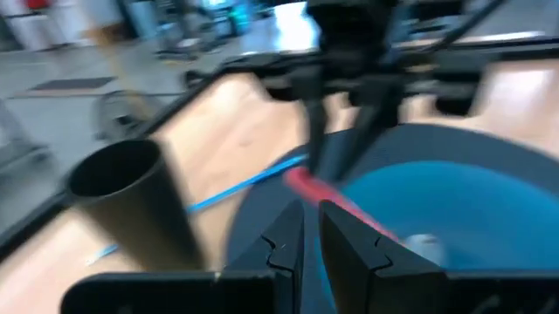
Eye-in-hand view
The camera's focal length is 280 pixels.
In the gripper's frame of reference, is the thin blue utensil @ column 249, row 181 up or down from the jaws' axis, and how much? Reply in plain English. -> Go 0.093 metres down.
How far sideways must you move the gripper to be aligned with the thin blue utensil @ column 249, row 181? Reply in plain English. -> Maybe 0.052 metres left.
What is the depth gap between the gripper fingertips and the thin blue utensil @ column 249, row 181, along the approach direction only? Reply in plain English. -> Looks like 0.232 metres.
